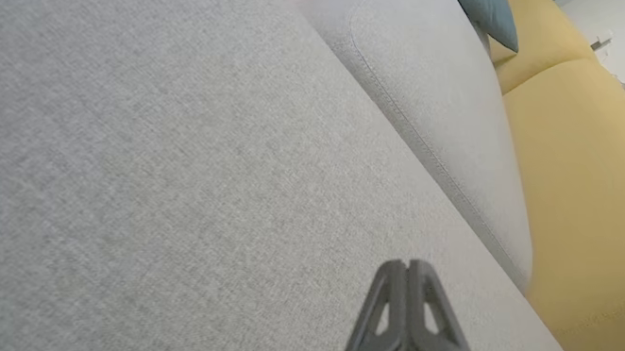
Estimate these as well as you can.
Between the spot at 358,32 and the spot at 135,316, the nearer to the camera turns out to be the spot at 135,316.
The spot at 75,282 has a depth from the camera of 160mm.
Ranking the spot at 599,75 and the spot at 93,172 by depth, the farther comes out as the spot at 599,75.
Of the pair the spot at 387,36 and the spot at 264,25, the one farther out is the spot at 387,36.
Taking depth into account, the spot at 599,75 and the spot at 135,316 are 1575mm apart.
